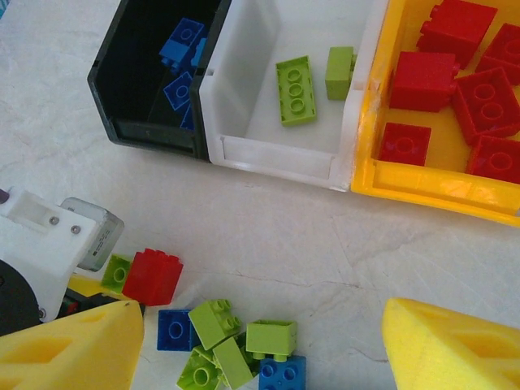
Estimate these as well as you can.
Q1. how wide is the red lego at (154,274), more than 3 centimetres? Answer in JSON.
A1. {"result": true}

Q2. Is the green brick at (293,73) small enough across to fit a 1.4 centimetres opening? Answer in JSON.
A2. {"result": false}

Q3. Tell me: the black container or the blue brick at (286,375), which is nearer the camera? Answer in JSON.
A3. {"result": "blue brick"}

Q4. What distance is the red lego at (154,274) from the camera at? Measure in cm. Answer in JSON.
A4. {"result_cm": 26.7}

